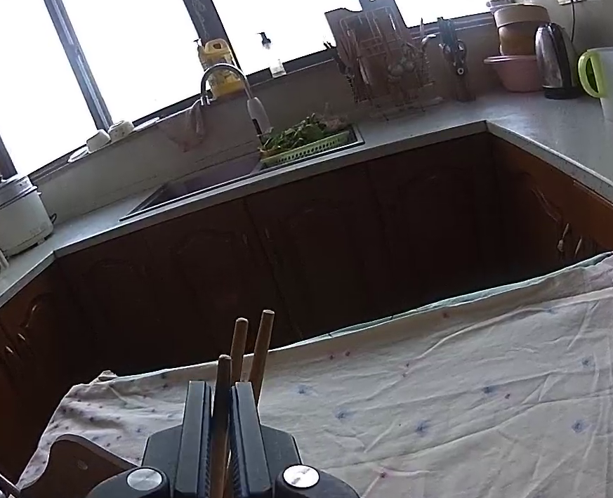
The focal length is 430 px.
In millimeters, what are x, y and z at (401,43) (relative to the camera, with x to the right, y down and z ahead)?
(347, -685, 1326)

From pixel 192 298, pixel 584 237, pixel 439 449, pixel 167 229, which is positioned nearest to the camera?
pixel 439 449

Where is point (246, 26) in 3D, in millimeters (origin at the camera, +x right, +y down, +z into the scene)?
(-213, -950, 1661)

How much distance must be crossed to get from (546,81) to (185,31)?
1.450m

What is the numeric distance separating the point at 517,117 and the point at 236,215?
0.824m

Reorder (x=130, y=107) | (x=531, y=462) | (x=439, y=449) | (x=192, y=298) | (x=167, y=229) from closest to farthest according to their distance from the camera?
(x=531, y=462) → (x=439, y=449) → (x=167, y=229) → (x=192, y=298) → (x=130, y=107)

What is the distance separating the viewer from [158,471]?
7.3 centimetres

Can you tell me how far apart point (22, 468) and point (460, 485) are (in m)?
1.191

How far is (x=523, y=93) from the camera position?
1.264m

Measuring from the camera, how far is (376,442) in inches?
13.38

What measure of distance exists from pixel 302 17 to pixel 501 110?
0.949 m

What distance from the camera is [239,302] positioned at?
1329 millimetres

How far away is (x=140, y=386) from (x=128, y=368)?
3.628 feet

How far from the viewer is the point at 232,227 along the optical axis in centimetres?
122.8

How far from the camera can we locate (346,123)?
1462 mm

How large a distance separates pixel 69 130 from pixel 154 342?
121.9cm

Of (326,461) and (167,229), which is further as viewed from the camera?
(167,229)

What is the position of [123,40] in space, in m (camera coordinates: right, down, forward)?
(-0.793, -0.990, 1.710)

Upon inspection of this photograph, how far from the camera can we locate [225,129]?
1.628 metres

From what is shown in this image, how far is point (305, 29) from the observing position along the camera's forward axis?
165.3 cm

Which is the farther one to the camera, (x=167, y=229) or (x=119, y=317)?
(x=119, y=317)

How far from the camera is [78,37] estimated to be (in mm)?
1697

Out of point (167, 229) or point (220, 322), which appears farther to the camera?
point (220, 322)
